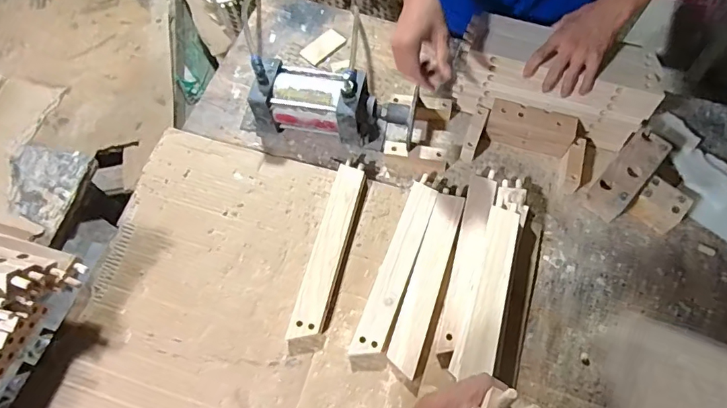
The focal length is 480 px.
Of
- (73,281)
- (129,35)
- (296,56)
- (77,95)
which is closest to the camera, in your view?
(73,281)

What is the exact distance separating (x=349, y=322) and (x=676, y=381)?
18.59 inches

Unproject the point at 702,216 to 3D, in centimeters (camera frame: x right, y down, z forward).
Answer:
(54.9, 2.1, 76.0)

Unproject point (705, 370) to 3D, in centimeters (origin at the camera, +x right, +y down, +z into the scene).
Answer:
(48.6, 23.6, 66.9)

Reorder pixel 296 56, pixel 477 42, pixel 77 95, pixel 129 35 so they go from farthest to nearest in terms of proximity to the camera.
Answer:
pixel 129 35 > pixel 77 95 > pixel 296 56 > pixel 477 42

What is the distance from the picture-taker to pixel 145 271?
767 millimetres

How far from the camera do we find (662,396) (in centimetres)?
66.1

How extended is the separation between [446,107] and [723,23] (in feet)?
4.460

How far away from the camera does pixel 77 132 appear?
1.633 metres

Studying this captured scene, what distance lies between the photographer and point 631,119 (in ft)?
2.447

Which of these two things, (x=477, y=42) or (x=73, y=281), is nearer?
(x=73, y=281)

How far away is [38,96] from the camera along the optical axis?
32.16 inches

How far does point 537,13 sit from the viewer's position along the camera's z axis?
2.707ft

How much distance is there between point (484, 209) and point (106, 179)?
50.40 inches

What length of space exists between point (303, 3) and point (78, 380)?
2.590 feet

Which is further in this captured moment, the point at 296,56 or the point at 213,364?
the point at 296,56

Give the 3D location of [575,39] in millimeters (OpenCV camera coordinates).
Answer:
(308, -239, 686)

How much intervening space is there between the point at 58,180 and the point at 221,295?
29.9cm

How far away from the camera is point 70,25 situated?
1784 mm

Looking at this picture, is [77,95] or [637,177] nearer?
[637,177]

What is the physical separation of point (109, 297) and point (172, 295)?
9.5cm

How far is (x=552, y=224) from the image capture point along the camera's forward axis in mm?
772

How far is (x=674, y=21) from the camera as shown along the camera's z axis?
5.883ft
